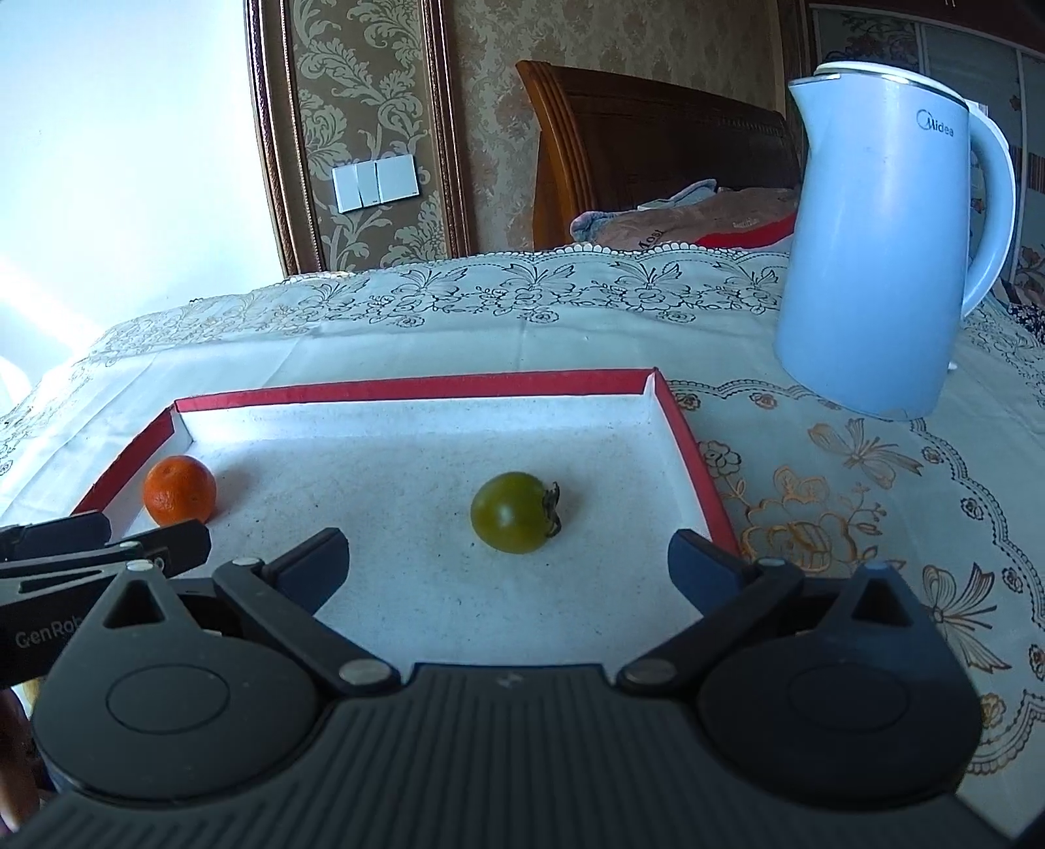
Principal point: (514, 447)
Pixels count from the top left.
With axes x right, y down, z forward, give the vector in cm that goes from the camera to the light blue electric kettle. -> [23.6, -8.1, 23.0]
